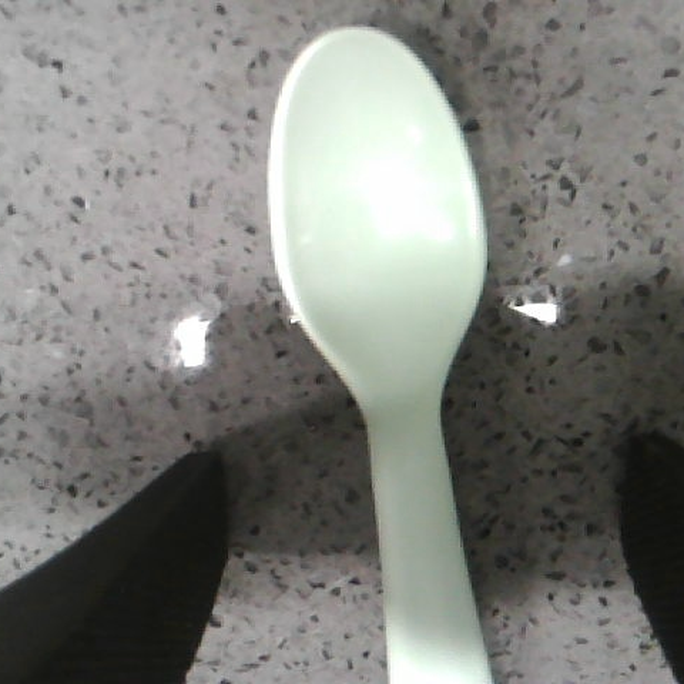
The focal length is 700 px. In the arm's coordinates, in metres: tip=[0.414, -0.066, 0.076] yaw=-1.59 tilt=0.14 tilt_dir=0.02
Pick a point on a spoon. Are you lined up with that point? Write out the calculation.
Spoon: at (375, 207)
Going straight down, the gripper lands at: (424, 486)
Offset right in the picture ~ -0.008 m
Offset up in the picture ~ 0.048 m
Picture right, in the arm's axes = (cos(yaw), sin(yaw)) = (cos(-1.59), sin(-1.59)) = (-0.019, -1.000)
Picture up, in the arm's axes = (-sin(yaw), cos(yaw)) = (1.000, -0.019)
Move = offset right * picture right + offset up * picture up = -0.008 * (-0.019, -1.000) + 0.048 * (1.000, -0.019) = (0.048, 0.007) m
New position = tip + move = (0.414, -0.066) + (0.048, 0.007) = (0.462, -0.059) m
Length of the move = sqrt(0.048**2 + 0.007**2) = 0.049 m
Lined up (within 0.02 m)? 0.049 >= 0.02, so no
